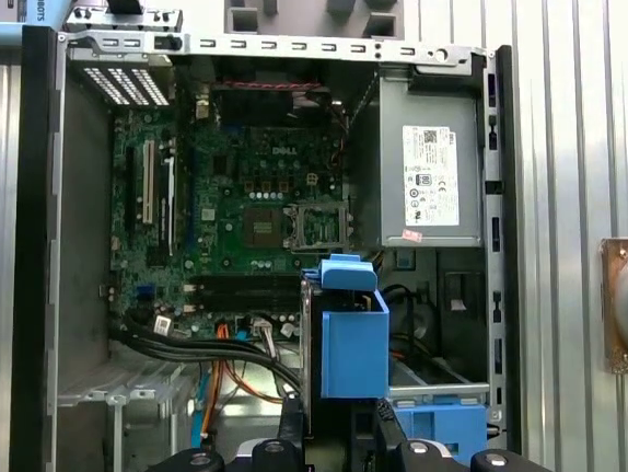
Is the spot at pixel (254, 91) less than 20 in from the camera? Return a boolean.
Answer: true
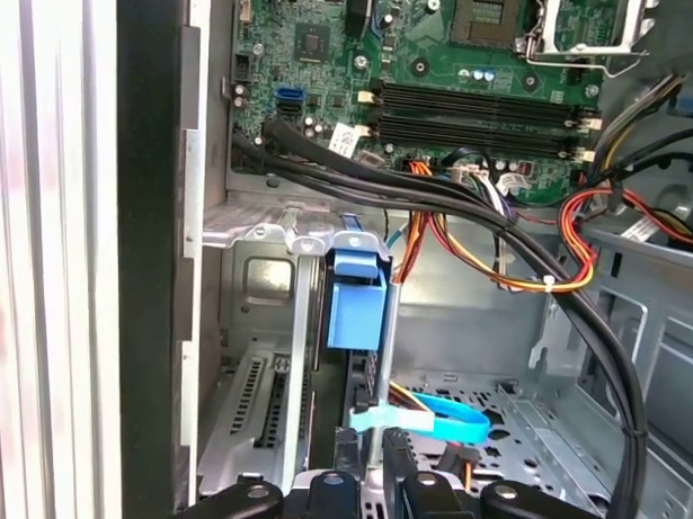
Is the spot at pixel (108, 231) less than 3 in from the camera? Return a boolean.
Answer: false
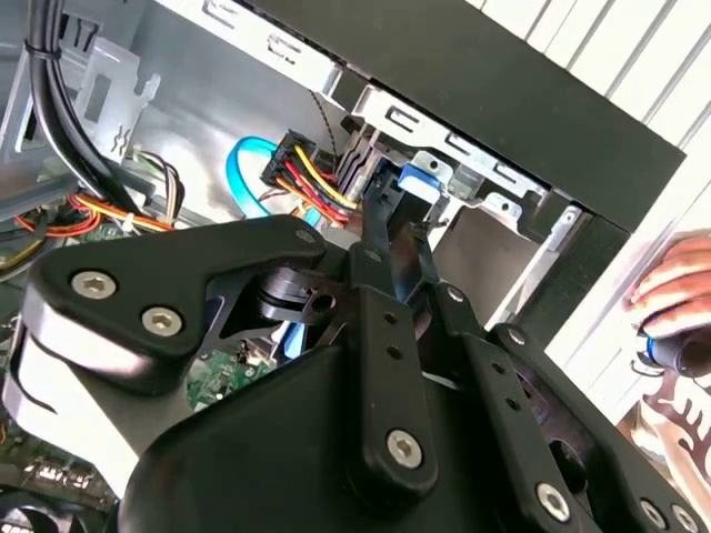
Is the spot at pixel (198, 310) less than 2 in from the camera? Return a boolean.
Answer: false
